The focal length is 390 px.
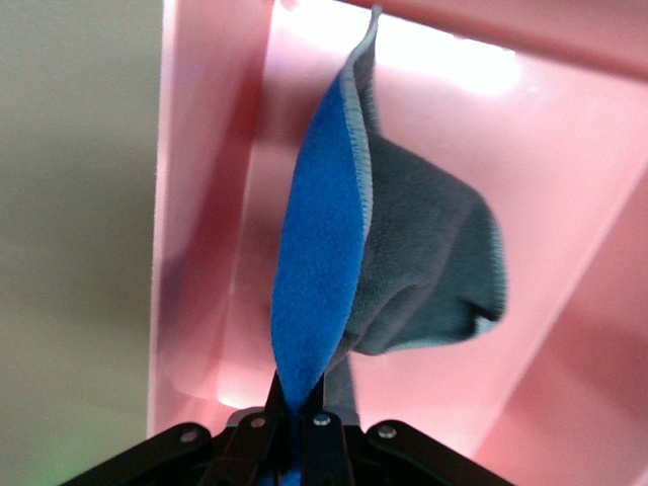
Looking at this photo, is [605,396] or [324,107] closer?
[324,107]

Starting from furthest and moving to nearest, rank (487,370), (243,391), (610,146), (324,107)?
(243,391) → (487,370) → (610,146) → (324,107)

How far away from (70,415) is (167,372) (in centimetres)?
22.8

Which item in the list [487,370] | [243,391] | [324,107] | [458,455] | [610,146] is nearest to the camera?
[458,455]

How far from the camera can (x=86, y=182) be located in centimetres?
25.1

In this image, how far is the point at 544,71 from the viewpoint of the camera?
201 mm

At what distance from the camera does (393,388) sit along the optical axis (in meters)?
0.301

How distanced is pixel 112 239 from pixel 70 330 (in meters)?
0.098

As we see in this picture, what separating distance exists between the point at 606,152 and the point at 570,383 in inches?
5.46

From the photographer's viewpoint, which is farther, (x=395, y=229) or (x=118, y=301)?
(x=118, y=301)

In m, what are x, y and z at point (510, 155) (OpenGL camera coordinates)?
(0.104, 0.051, -0.221)

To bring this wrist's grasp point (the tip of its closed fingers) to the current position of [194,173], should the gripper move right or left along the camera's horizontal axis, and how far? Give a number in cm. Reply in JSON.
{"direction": "left", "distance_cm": 4.5}

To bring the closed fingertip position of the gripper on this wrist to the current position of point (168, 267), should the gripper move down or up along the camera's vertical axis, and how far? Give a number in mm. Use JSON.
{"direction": "up", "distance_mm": 50}

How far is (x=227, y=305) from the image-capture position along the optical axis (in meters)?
0.275

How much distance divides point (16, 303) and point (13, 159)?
0.388 feet

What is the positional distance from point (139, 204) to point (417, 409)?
0.256 m

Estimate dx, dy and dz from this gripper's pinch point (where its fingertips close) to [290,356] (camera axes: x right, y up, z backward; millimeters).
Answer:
(-2, 22, 31)

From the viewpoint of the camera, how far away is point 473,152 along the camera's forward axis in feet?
0.728

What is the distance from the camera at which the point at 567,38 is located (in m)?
0.186

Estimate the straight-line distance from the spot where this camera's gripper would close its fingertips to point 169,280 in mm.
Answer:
74

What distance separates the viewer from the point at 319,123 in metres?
0.150

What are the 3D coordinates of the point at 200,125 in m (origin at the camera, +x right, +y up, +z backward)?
(-0.051, 0.049, -0.160)

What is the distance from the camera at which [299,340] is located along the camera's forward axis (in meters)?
0.132

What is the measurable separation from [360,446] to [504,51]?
0.646ft

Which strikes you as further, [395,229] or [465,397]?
[465,397]

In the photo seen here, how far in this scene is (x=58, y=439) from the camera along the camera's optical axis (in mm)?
365

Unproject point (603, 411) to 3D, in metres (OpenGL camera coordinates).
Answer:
(0.153, -0.092, -0.214)
